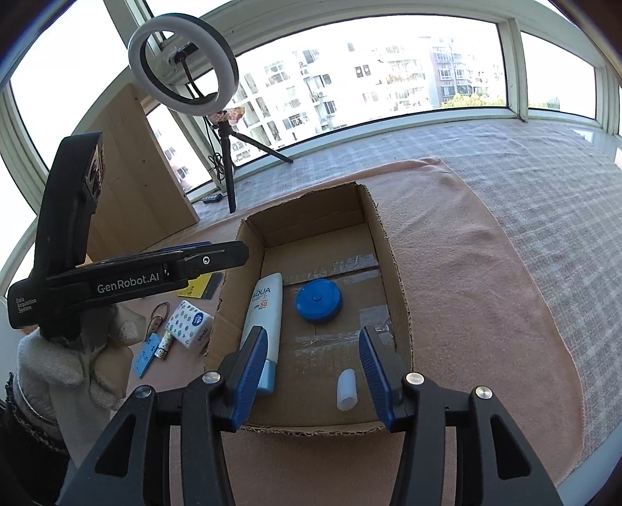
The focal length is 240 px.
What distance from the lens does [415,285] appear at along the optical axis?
0.240 metres

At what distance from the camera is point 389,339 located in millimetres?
207

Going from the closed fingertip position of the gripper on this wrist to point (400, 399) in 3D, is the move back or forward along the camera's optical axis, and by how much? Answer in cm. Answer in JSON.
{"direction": "back", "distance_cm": 6.1}

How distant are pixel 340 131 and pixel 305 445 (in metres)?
0.633

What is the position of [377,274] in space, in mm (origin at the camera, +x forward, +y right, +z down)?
(261, 73, 4)

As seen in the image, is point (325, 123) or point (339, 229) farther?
point (325, 123)

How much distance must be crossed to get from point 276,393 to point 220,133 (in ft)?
1.613

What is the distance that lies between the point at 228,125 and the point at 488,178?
0.513 meters

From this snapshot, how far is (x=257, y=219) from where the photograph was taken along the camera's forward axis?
320 millimetres

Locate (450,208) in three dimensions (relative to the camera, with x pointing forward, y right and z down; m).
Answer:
(0.285, 0.191, -0.086)

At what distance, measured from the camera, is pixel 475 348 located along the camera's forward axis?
0.575ft

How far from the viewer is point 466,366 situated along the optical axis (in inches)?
6.68

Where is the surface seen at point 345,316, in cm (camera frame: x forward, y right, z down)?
(24.3, 3.4, 4.7)

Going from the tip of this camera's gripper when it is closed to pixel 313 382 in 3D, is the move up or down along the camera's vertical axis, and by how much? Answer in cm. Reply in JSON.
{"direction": "down", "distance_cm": 6.9}

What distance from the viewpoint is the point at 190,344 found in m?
0.262

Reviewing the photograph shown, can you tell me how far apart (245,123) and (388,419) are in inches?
25.62

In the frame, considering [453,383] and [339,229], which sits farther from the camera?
[339,229]

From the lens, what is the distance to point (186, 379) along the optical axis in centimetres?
26.1

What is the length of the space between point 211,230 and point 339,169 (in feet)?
0.957

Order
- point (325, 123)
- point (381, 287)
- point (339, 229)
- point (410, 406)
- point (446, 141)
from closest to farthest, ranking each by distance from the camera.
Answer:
point (410, 406) < point (381, 287) < point (339, 229) < point (446, 141) < point (325, 123)

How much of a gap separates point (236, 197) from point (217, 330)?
1.302 feet

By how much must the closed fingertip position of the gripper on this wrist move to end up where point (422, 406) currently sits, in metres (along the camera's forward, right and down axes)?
(-0.068, 0.033, 0.006)

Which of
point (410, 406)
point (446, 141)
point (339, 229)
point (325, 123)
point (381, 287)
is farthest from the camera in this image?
point (325, 123)

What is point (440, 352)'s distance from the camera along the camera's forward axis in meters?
0.187

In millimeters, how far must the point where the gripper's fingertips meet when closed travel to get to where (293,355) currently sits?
118

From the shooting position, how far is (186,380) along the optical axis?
26.0 cm

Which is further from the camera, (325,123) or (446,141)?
(325,123)
